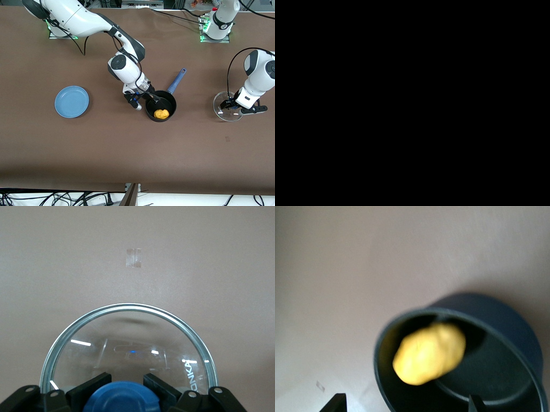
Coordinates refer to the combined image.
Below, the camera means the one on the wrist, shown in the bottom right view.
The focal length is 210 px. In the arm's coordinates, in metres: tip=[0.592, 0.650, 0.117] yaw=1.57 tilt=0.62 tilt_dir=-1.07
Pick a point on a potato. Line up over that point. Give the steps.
Potato: at (430, 352)
Going straight down, the gripper lands at: (444, 361)
Error right in the image ≈ -0.012 m
Error up in the image ≈ 0.010 m
Image right, in the arm's axes = (cos(yaw), sin(yaw)) = (cos(1.57), sin(1.57)) = (0.001, 1.000)
Image up, in the arm's axes = (-sin(yaw), cos(yaw)) = (-1.000, 0.001)
Move = error right · image right + error up · image up = -0.012 · (0.001, 1.000) + 0.010 · (-1.000, 0.001) = (-0.010, -0.012) m
New position = tip + move = (0.592, 0.650) + (-0.010, -0.012) = (0.582, 0.638) m
Length of the move = √((-0.010)² + (-0.012)²) = 0.016 m
Lined up before moving (within 0.02 m)? 0.016 < 0.02, so yes
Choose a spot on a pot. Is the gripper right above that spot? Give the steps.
Pot: at (508, 355)
Going straight down, the gripper lands at: (444, 361)
Error right in the image ≈ 0.054 m
Error up in the image ≈ -0.005 m, ignoring height (the point only appears above the landing spot because of the viewpoint)
Image right, in the arm's axes = (cos(yaw), sin(yaw)) = (cos(1.57), sin(1.57)) = (0.001, 1.000)
Image up, in the arm's axes = (-sin(yaw), cos(yaw)) = (-1.000, 0.001)
Move = error right · image right + error up · image up = 0.054 · (0.001, 1.000) + (-0.005) · (-1.000, 0.001) = (0.005, 0.054) m
New position = tip + move = (0.592, 0.650) + (0.005, 0.054) = (0.597, 0.704) m
Length of the move = √(0.005² + 0.054²) = 0.054 m
Lined up (within 0.02 m)? 0.054 ≥ 0.02, so no
